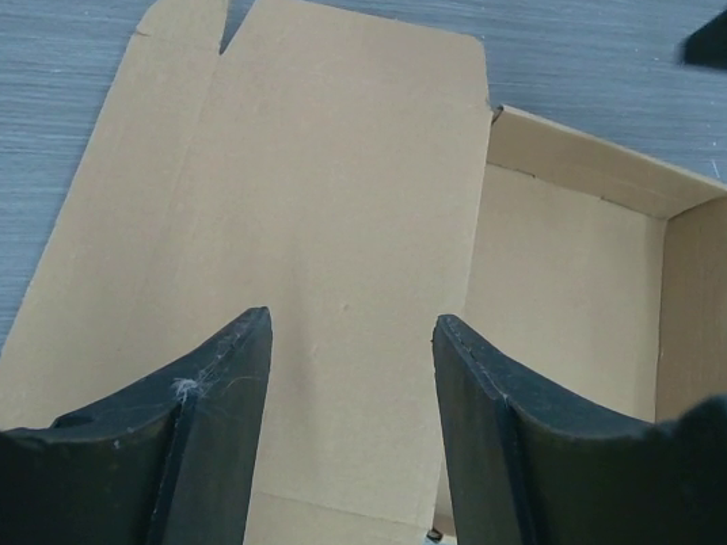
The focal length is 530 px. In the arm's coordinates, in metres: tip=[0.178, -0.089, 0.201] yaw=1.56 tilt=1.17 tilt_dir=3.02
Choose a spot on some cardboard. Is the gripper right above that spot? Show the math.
Cardboard: pixel (297, 172)
Spot straight below the gripper: (282, 359)
Gap right in the image ≈ 0.004 m
Gap up in the image ≈ 0.110 m
Image right, in the arm's axes = (cos(yaw), sin(yaw)) = (cos(1.56), sin(1.56)) = (0.011, 1.000)
Image up, in the arm's axes = (-sin(yaw), cos(yaw)) = (-1.000, 0.011)
Move = gap right × image right + gap up × image up = 0.004 × (0.011, 1.000) + 0.110 × (-1.000, 0.011) = (-0.110, 0.005) m
New position = tip + move = (0.178, -0.089) + (-0.110, 0.005) = (0.068, -0.084) m
Length of the move = √((-0.110)² + 0.005²) = 0.110 m
Lined up (within 0.02 m)? 0.110 ≥ 0.02, so no
